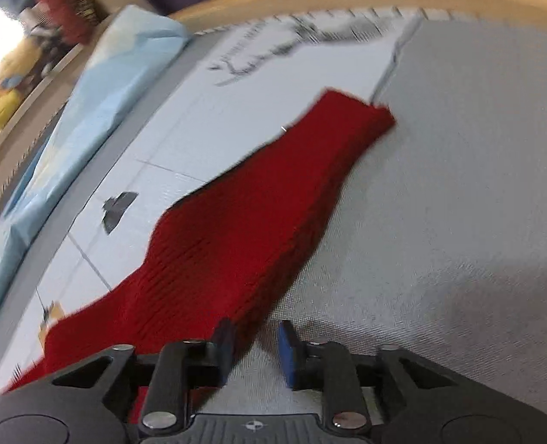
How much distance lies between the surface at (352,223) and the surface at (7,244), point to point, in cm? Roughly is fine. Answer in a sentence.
The actual distance between the surface at (352,223) and the surface at (7,244) is close to 57 cm.
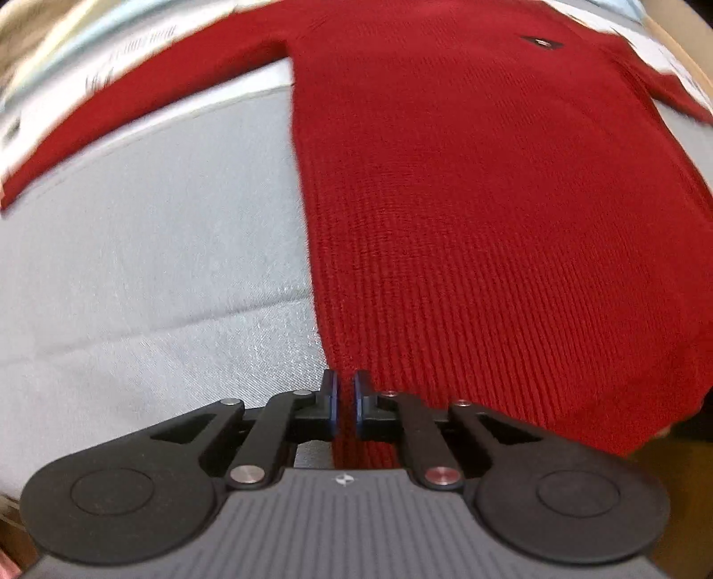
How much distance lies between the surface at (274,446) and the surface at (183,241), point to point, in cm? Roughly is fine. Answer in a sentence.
The actual distance between the surface at (274,446) and the surface at (183,241) is close to 18 cm.
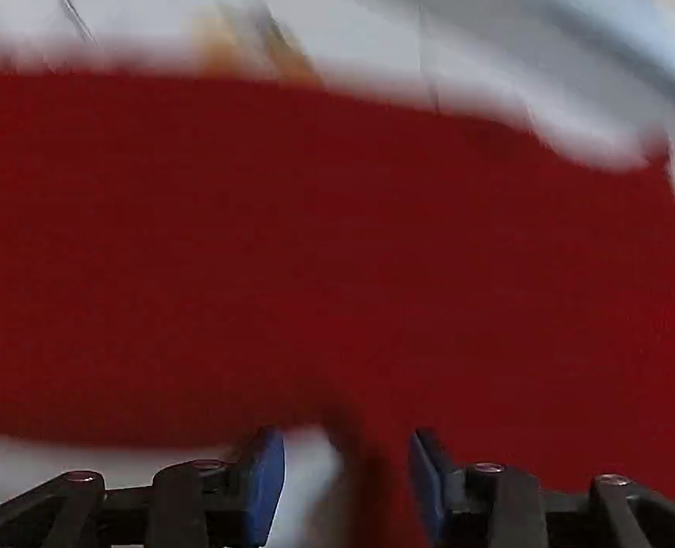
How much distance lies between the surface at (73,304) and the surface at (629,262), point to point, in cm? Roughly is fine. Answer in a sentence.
The actual distance between the surface at (73,304) and the surface at (629,262) is close to 29 cm.
